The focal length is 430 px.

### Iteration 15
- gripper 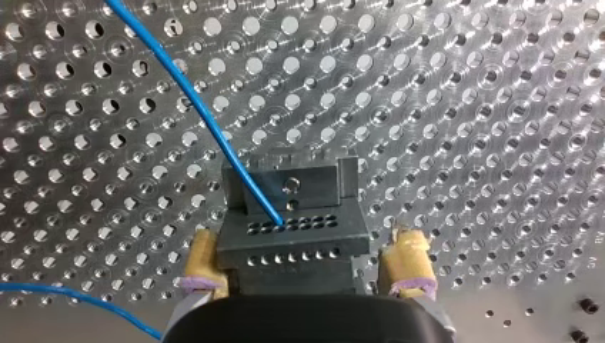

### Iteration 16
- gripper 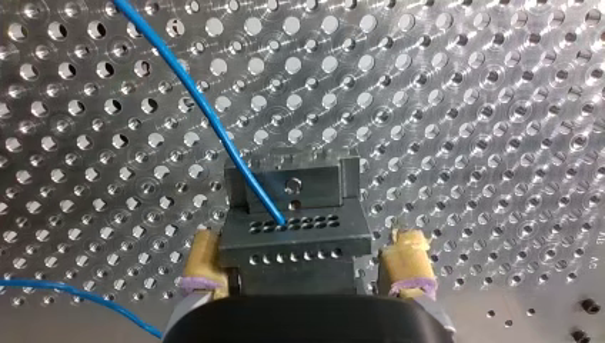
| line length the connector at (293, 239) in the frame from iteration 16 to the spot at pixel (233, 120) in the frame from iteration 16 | 13.7 cm. |
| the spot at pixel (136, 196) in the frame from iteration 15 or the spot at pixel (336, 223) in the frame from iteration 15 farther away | The spot at pixel (136, 196) in the frame from iteration 15. |
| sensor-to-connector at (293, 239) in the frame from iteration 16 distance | 12.2 cm. |
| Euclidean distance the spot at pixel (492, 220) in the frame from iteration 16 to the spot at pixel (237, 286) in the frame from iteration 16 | 20.7 cm. |
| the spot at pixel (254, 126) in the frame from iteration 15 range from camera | 24.5 cm. |
